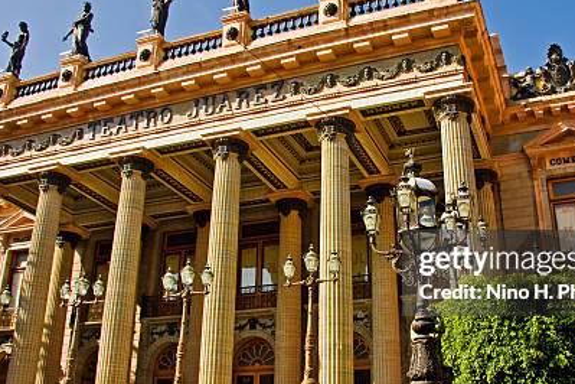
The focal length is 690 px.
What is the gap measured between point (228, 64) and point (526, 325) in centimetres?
1134

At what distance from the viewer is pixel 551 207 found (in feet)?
62.1

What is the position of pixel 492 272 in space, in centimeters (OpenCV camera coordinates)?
(382, 149, 1273)

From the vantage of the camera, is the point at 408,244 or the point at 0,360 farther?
the point at 0,360

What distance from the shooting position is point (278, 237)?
22651 mm

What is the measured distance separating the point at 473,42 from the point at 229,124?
6648mm

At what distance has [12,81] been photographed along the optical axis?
23.0 metres

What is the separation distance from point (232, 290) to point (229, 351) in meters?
1.43

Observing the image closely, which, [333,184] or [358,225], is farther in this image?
[358,225]

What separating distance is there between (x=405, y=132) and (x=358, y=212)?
323 centimetres

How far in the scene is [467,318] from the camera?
10.7 m

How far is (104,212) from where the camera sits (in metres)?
25.2

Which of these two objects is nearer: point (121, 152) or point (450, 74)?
point (450, 74)

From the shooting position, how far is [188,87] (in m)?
19.2

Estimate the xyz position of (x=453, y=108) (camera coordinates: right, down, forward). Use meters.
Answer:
(3.88, -1.94, 15.92)

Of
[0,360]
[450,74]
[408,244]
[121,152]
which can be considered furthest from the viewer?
[0,360]

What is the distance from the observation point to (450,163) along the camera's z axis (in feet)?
50.6

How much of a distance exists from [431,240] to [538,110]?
1164 cm

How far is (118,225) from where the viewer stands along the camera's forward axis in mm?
19072

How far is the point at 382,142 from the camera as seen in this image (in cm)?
1992

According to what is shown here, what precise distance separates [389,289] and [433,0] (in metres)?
7.66

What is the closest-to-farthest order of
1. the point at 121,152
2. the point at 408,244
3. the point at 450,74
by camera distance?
the point at 408,244, the point at 450,74, the point at 121,152

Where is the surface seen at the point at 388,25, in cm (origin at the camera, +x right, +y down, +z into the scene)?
(250, -413, 1687)
